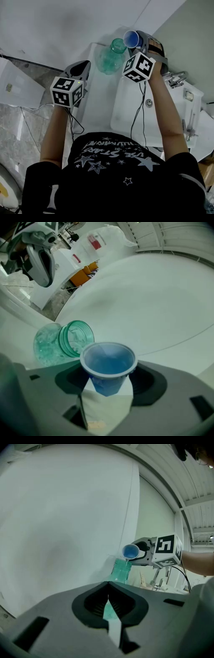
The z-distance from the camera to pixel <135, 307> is 220 millimetres.
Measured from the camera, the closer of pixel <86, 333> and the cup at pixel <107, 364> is the cup at pixel <107, 364>.
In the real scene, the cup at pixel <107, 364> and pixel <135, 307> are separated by 216 millimetres, point to point.
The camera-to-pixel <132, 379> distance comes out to 72 millimetres.
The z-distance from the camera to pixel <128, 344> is 170 millimetres.
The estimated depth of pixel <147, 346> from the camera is 142 millimetres.
